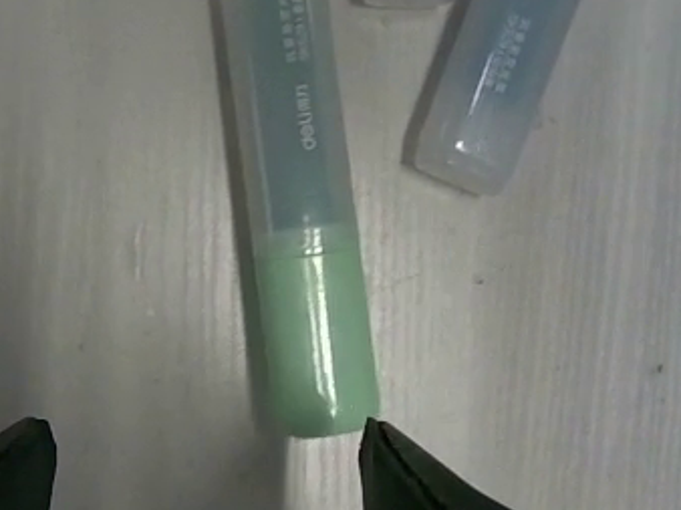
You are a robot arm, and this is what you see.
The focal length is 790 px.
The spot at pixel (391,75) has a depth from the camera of 19.5 cm.
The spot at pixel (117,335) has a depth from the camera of 17.4 cm.
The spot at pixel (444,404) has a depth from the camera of 19.4 cm.
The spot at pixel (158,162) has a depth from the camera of 17.9 cm.
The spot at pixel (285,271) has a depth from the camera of 17.0 cm.
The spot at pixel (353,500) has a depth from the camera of 18.7 cm.
